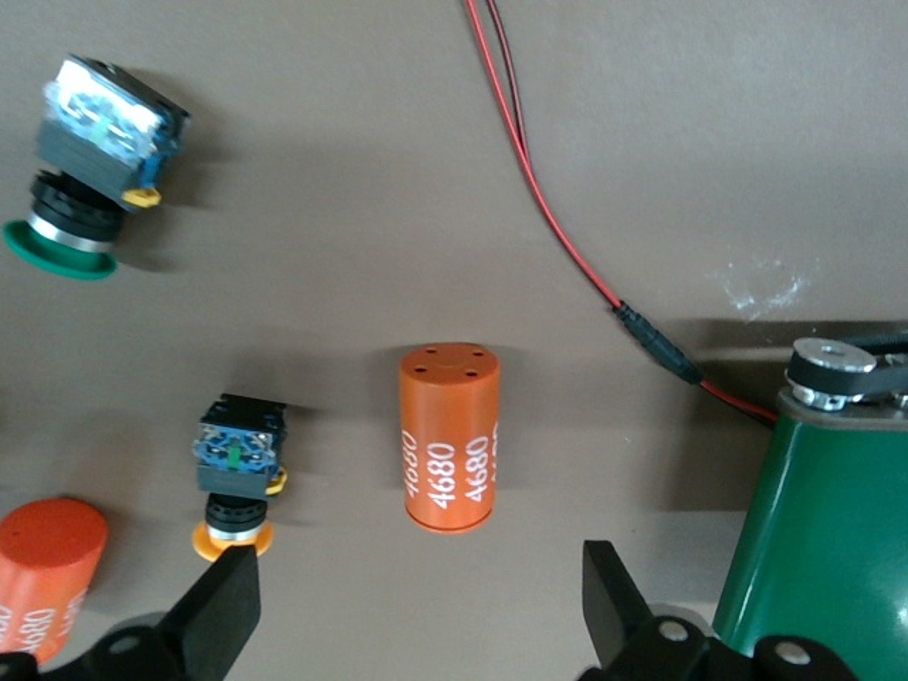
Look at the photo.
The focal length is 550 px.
If the arm reached for the image centre instead of the orange-yellow-capped button @ 239,468, which way would it need to shift to reach the orange-yellow-capped button @ 239,468, right or left?
A) left
B) right
-> A
Suppose the robot picks up the orange cylinder @ 453,441, then the green-capped button @ 88,170. Which way does its hand move between the picks, right or left?
A) right
B) left
-> B
Sorting the green-capped button @ 88,170 and the orange cylinder @ 453,441 by pixel x in ascending order, which comes first, the green-capped button @ 88,170 or the orange cylinder @ 453,441?
A) the orange cylinder
B) the green-capped button
-> B
After a quarter turn clockwise of the image, which of the green-capped button @ 88,170 or the orange-yellow-capped button @ 239,468 lies closer to the right edge?
A) the green-capped button
B) the orange-yellow-capped button
-> A
